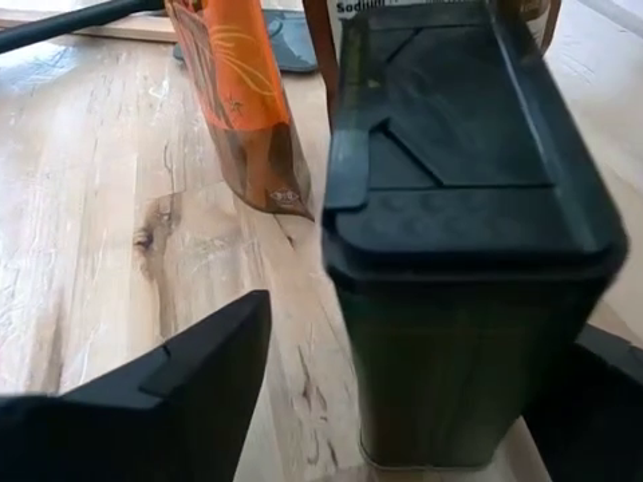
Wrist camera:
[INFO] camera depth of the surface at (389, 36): 8 cm.
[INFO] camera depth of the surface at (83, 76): 25 cm.
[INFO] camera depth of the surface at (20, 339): 14 cm.
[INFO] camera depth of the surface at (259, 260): 15 cm.
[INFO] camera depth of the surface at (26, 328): 14 cm.
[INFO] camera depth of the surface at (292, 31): 23 cm.
